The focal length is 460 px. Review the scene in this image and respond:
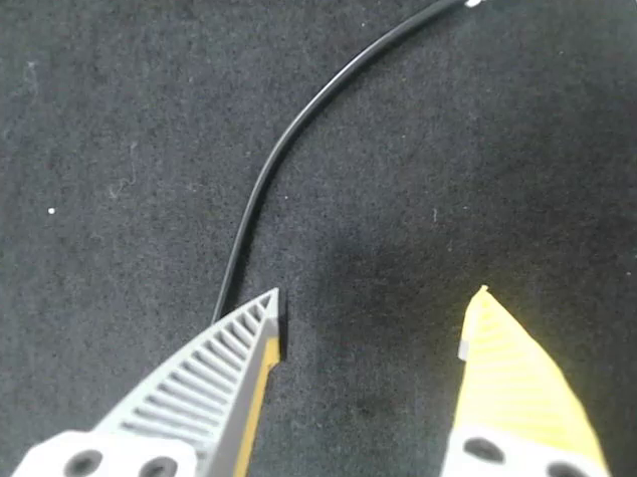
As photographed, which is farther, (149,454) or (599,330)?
(599,330)

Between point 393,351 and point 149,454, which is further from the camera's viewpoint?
point 393,351

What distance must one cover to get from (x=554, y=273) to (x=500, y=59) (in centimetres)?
6.6

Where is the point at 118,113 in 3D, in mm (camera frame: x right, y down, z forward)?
(-67, -42, 151)

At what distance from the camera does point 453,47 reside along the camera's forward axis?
0.140 m

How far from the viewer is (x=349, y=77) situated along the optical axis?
0.470 feet

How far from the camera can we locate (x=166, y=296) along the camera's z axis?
0.151m

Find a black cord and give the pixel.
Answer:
(260, 184)

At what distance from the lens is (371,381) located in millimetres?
146

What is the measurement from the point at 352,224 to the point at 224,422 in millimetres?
80

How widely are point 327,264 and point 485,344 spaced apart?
53mm

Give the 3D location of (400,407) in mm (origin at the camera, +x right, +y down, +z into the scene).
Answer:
(26, 53, 145)

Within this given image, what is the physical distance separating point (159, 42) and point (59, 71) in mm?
36

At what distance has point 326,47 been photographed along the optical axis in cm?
14.4

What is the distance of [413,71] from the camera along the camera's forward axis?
0.464ft

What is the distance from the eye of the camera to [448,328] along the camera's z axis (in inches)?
5.64

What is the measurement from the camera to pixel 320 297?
147mm
